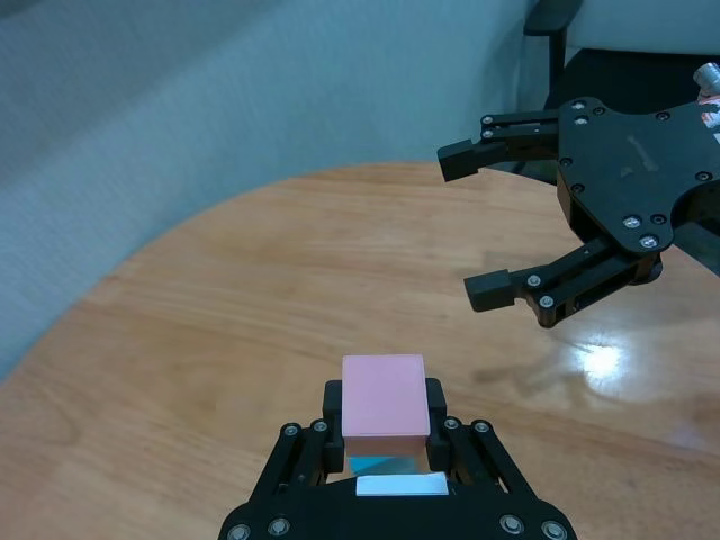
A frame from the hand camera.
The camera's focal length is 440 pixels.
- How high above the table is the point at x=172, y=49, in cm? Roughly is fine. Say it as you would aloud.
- Thirteen centimetres.
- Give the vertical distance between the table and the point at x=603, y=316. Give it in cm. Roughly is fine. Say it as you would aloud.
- Zero centimetres.
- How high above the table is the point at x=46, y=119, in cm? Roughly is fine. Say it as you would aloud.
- Fourteen centimetres.
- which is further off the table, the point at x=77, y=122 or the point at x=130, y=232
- The point at x=77, y=122.
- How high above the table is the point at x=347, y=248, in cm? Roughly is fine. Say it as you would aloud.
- Zero centimetres.
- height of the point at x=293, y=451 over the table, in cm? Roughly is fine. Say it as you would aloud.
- Fifteen centimetres.
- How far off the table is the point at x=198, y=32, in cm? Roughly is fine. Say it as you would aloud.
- Thirteen centimetres.
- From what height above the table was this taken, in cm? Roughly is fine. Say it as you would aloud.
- Twenty-eight centimetres.
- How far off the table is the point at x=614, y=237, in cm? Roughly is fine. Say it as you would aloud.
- Fifteen centimetres.
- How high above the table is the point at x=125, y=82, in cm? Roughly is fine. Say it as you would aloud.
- Thirteen centimetres.
